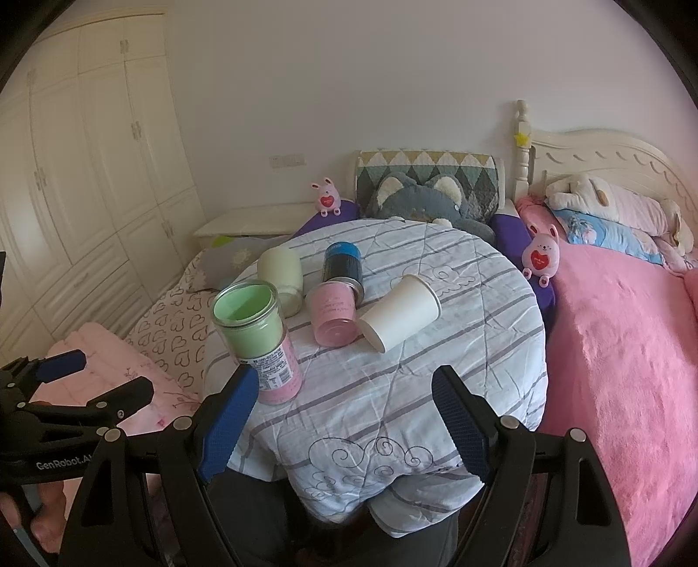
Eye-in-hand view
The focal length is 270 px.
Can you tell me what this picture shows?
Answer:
It shows a bedroom where two black grippers reach toward a group of cups and cans resting on a cloth-covered surface.
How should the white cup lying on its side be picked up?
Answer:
Gently, around its sides, without squeezing hard.
Estimate the camera's range to the white paper cup at [399, 312]. Tell me briefly.
Answer:
Depth: 31.3 cm.
Which lies at a shorter distance from the camera: the pink cup at [334, 318] or the spot at [538, 144]? Tell me briefly.
Answer:
the pink cup at [334, 318]
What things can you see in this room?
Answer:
There are cups and cans on a striped cloth, beds with pink covers, plush toys, pillows, a pale wardrobe and black grippers.
I'd like the distance from the camera to the dark blue can at [343, 263]. Tell me briefly.
Answer:
About 40.3 cm from the camera.
